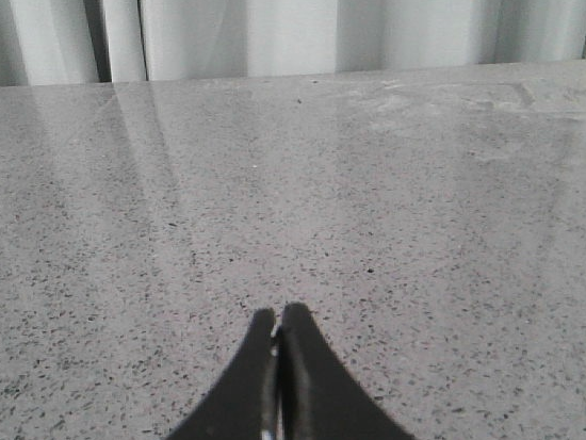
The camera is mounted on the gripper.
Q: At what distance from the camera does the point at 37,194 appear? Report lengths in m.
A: 0.366 m
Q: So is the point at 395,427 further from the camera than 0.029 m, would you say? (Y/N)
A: Y
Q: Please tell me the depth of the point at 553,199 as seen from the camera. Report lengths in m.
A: 0.332 m
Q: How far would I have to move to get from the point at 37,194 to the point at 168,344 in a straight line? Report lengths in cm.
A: 19.9 cm
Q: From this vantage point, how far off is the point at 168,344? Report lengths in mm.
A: 229 mm
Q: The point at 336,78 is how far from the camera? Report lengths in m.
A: 0.617 m
